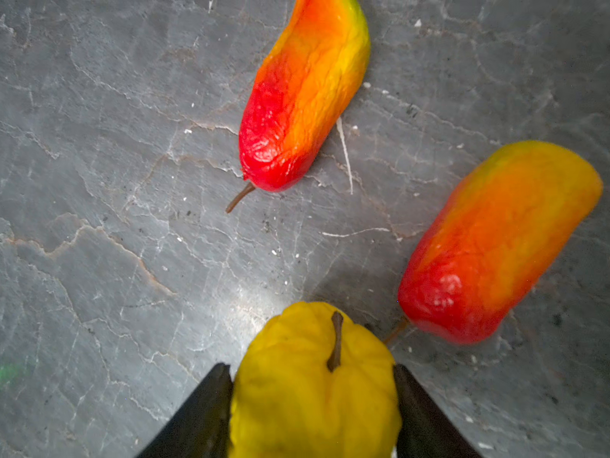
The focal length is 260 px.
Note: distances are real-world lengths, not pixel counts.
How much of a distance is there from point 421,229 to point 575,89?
0.081 metres

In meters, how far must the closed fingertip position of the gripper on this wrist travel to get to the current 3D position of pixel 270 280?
0.053

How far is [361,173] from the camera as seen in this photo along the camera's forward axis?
125 millimetres

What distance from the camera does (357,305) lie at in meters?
0.125

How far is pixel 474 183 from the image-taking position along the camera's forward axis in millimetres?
95

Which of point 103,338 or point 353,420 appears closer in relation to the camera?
point 353,420

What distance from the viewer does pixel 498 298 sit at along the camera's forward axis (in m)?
0.084

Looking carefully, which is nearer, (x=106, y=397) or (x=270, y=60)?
(x=270, y=60)

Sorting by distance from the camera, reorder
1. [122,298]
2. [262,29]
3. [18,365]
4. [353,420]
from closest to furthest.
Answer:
[353,420]
[262,29]
[122,298]
[18,365]

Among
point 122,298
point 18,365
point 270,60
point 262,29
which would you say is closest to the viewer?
point 270,60

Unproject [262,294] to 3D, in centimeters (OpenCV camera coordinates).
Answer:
(-2.3, 3.3, 13.8)

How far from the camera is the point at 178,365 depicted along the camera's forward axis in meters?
0.152

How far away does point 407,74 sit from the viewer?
0.119 m

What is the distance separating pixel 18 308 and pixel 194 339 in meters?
0.142

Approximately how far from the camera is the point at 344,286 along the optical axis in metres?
0.127

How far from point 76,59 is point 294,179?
0.179m

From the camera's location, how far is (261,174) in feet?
0.351

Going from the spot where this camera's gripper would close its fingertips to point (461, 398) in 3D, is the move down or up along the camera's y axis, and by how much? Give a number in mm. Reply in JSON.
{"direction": "down", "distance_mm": 22}

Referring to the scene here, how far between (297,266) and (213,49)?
0.123 meters

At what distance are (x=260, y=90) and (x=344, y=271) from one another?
0.084 meters

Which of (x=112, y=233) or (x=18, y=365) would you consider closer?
(x=112, y=233)

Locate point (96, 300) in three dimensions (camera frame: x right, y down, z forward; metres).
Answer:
(-0.133, 0.043, 0.168)

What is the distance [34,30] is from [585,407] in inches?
14.55

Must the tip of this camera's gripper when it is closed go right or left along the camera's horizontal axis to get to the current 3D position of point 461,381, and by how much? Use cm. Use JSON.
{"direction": "right", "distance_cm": 6.9}

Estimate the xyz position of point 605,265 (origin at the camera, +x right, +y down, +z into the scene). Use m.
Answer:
(0.122, 0.014, 0.100)

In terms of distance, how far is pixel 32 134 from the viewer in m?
0.184

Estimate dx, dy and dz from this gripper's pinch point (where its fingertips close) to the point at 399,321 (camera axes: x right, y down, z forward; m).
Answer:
(0.043, -0.009, 0.026)
